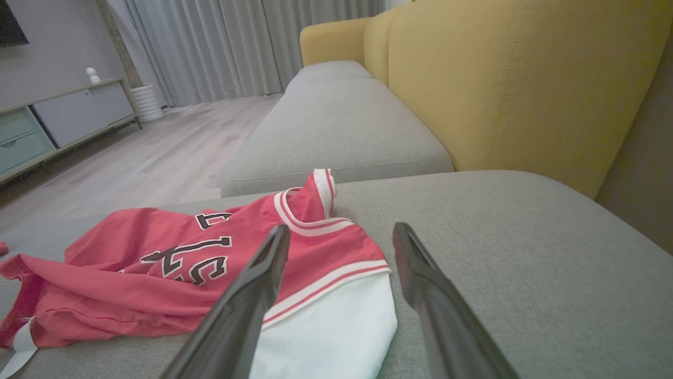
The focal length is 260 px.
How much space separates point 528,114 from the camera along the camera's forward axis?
460 mm

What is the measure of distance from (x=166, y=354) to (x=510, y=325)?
0.276 m

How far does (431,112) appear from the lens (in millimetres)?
746

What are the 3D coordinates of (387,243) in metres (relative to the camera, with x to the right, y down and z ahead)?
(0.056, 0.036, 0.286)

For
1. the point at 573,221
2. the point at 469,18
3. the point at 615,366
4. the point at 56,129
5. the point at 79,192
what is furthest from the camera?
the point at 56,129

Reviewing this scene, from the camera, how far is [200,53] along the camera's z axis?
3.127 metres

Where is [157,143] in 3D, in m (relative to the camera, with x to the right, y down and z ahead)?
(-1.457, -0.543, 2.081)

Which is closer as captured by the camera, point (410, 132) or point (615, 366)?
point (615, 366)

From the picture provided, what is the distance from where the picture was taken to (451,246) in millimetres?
275

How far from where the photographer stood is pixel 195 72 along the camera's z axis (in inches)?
127.84

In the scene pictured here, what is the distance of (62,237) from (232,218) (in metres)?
0.338

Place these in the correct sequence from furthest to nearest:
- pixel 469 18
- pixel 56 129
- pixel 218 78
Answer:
pixel 218 78 → pixel 56 129 → pixel 469 18

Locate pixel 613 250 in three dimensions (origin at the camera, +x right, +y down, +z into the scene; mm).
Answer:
(288, 42, 256)

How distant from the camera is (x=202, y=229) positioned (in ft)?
0.935

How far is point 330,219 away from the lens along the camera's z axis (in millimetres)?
289

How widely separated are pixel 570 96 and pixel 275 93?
11.303ft

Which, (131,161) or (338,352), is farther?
(131,161)

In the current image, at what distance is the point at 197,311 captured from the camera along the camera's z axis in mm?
214

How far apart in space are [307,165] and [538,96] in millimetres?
451

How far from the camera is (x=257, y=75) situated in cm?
326.9

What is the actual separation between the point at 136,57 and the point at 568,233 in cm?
404.1

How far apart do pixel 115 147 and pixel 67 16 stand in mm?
1287
